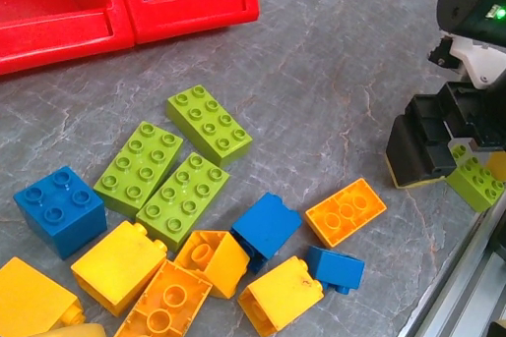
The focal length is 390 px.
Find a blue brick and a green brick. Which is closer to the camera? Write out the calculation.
Blue brick: pixel (64, 212), depth ≈ 20.6 cm
Green brick: pixel (137, 171), depth ≈ 25.3 cm
Comparison: 20.6 < 25.3
Closer to the camera: blue brick
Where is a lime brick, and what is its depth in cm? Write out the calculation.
Position in the image: (173, 208)
Edge pixels: (161, 186), (201, 213)
Apparent size = √((201 - 161)² + (213 - 186)²) = 48 px
Actual size ≈ 3.1 cm
Depth = focal length × actual size / apparent size = 390 × 3.1 / 48 = 25.2 cm
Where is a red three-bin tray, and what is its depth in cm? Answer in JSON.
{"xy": [25, 24], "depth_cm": 24.6}
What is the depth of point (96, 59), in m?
0.308
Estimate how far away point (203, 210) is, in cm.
25.6
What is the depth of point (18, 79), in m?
0.277
